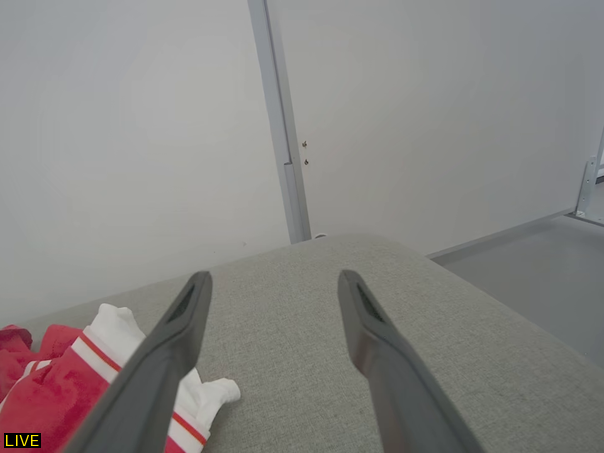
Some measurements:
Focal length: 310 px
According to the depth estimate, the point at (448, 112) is 76.1 cm from the camera.
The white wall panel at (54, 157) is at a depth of 46.4 cm.
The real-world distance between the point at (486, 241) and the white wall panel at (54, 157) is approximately 110.0 cm.
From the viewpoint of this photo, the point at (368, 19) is 61.3 cm away.
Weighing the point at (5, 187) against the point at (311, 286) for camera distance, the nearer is the point at (311, 286).
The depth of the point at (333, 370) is 25.9 cm.
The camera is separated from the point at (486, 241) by 98.6 cm.
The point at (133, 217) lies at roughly 54.9 cm from the camera.
